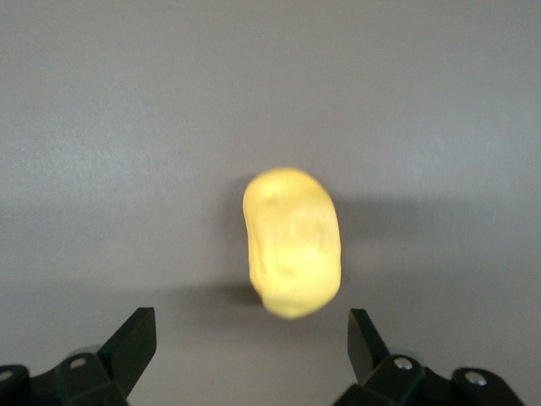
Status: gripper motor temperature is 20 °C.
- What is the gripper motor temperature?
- The gripper motor temperature is 20 °C.
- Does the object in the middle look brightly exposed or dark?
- Brightly exposed
- How far are pixel (288, 98) and the yellow-orange potato at (292, 242) from each other?
- 0.104 m
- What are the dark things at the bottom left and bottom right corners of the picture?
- Black gripper fingers
- What's the distance from my viewpoint to the yellow-orange potato at (292, 242)?
- 0.184 m
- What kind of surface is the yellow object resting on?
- A plain grey surface
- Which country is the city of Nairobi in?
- Nairobi is in Kenya.
